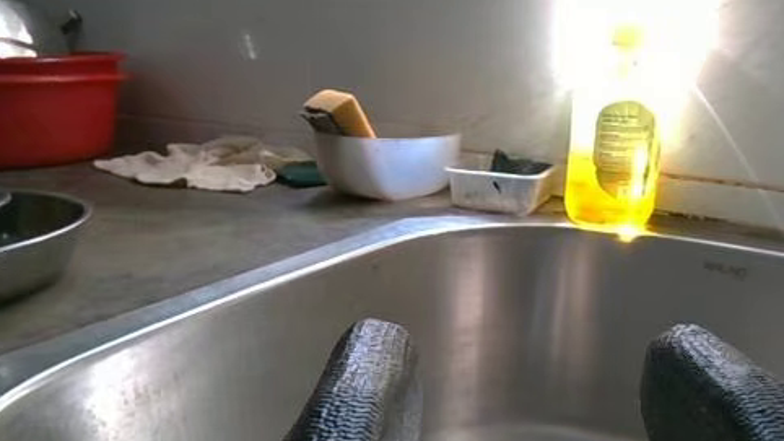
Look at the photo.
the white bowl near (389, 170) measured width (cm): 5.1
longest side of the yellow soap bottle (cm): 14.8
object width the yellow soap bottle (cm): 6.5
